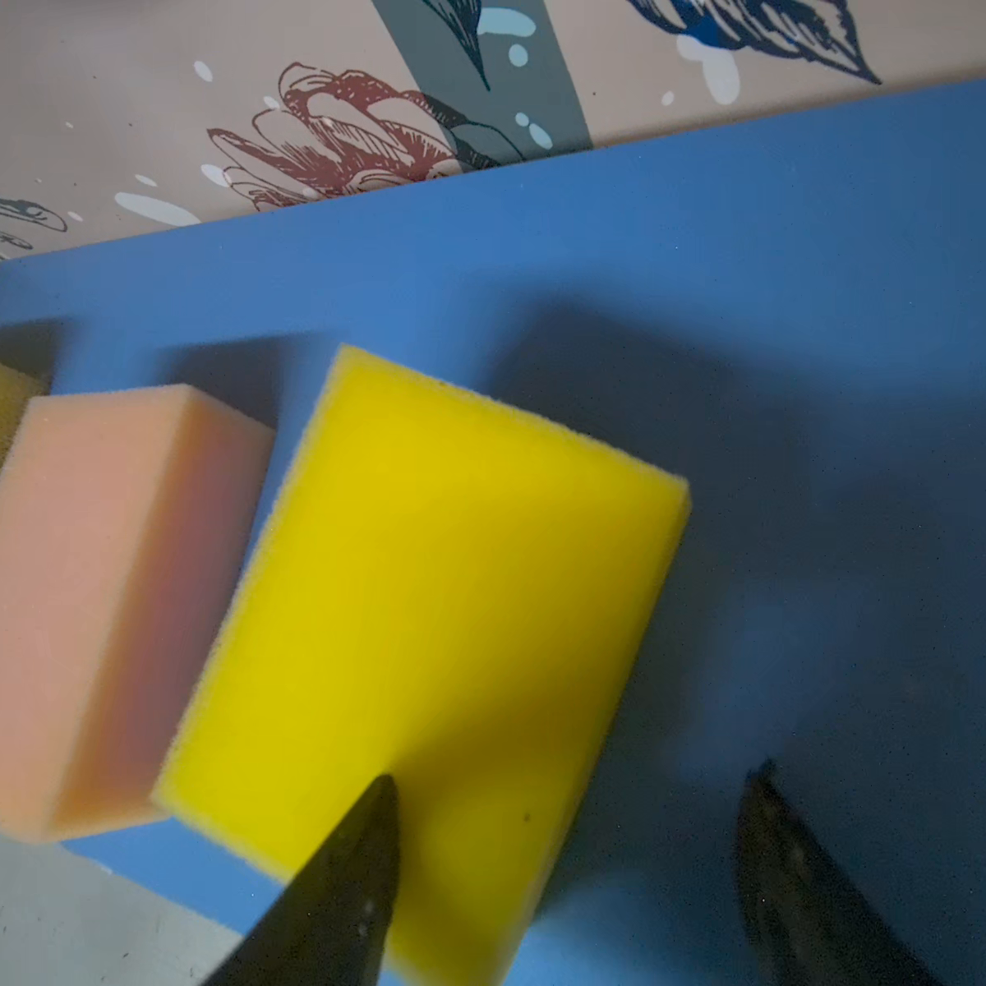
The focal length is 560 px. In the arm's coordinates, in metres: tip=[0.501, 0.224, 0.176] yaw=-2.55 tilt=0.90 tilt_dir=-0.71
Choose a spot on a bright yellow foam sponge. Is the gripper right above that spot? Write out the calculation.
Bright yellow foam sponge: at (428, 642)
Spot straight below the gripper: (565, 802)
Offset right in the picture ≈ -0.018 m
Offset up in the picture ≈ 0.023 m
Picture right, in the arm's axes = (cos(yaw), sin(yaw)) = (cos(-2.55), sin(-2.55)) = (-0.830, -0.558)
Picture up, in the arm's axes = (-sin(yaw), cos(yaw)) = (0.558, -0.830)
Move = offset right × picture right + offset up × picture up = -0.018 × (-0.830, -0.558) + 0.023 × (0.558, -0.830) = (0.028, -0.009) m
New position = tip + move = (0.501, 0.224) + (0.028, -0.009) = (0.529, 0.215) m
Length of the move = √(0.028² + (-0.009)²) = 0.029 m
Lined up (within 0.02 m)? 0.029 ≥ 0.02, so no
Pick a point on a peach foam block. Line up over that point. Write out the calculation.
Peach foam block: at (94, 587)
Spot straight below the gripper: (565, 802)
Offset right in the picture ≈ -0.116 m
Offset up in the picture ≈ 0.041 m
Picture right, in the arm's axes = (cos(yaw), sin(yaw)) = (cos(-2.55), sin(-2.55)) = (-0.830, -0.558)
Picture up, in the arm's axes = (-sin(yaw), cos(yaw)) = (0.558, -0.830)
Move = offset right × picture right + offset up × picture up = -0.116 × (-0.830, -0.558) + 0.041 × (0.558, -0.830) = (0.119, 0.031) m
New position = tip + move = (0.501, 0.224) + (0.119, 0.031) = (0.620, 0.255) m
Length of the move = √(0.119² + 0.031²) = 0.123 m
Lined up before moving (within 0.02 m)? 0.123 ≥ 0.02, so no
